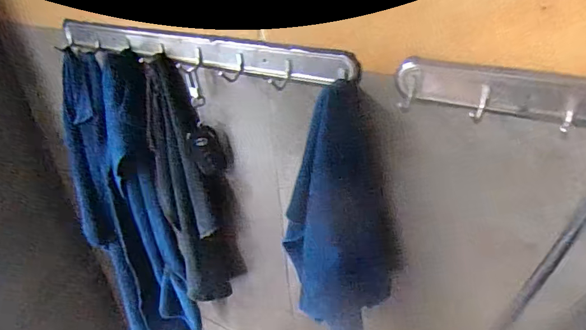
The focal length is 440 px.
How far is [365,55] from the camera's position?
43.6 cm

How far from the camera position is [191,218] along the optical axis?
0.662 meters

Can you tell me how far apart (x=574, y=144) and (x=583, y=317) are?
16.4cm

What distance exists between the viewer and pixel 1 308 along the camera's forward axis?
961 millimetres

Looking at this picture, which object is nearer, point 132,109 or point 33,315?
point 132,109

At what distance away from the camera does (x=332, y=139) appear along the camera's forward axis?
0.451 metres

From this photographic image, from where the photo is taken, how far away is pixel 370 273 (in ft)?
1.720

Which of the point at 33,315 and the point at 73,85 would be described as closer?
the point at 73,85

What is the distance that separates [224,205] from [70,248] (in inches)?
24.43

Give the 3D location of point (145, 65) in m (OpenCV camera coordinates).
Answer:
(-0.196, -0.131, 0.577)

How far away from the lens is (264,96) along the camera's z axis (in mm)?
530

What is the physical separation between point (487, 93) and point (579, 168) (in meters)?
0.099

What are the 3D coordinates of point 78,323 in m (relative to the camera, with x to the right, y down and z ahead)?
(-0.558, 0.412, 1.132)

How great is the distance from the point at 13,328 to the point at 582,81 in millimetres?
1185

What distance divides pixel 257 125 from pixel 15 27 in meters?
0.517

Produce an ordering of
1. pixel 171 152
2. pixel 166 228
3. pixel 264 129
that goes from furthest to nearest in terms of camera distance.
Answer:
pixel 166 228, pixel 171 152, pixel 264 129

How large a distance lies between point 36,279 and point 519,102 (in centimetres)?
107.5

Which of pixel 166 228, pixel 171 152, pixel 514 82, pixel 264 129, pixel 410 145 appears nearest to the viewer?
pixel 514 82

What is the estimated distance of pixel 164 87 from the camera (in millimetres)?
588

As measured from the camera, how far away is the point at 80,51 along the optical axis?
65.2 cm

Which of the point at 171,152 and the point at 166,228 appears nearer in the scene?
the point at 171,152

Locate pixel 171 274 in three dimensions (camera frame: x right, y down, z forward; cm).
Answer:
(-21.7, 19.5, 77.5)

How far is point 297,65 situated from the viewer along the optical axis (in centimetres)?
48.0
